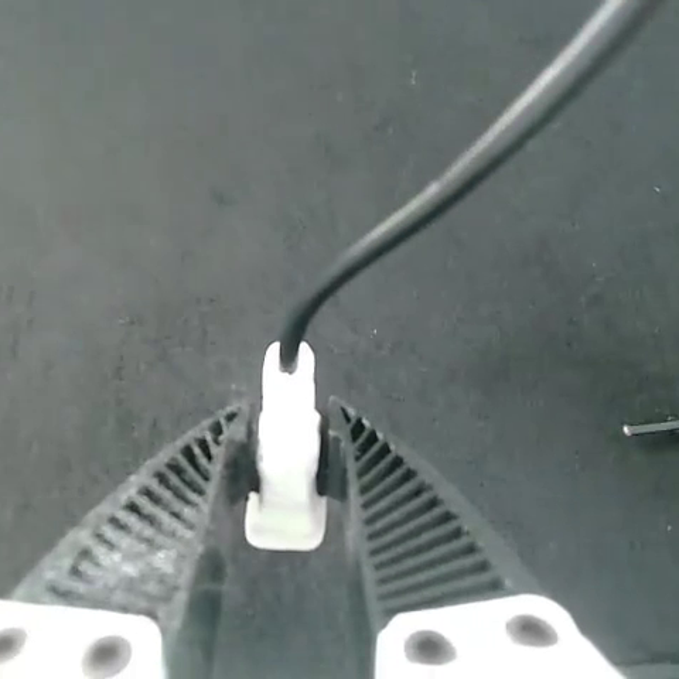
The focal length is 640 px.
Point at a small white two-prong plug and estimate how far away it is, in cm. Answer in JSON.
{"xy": [283, 476], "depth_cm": 12.5}
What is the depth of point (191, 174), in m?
0.270
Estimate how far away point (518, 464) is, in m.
0.205
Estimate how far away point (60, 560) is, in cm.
8.7
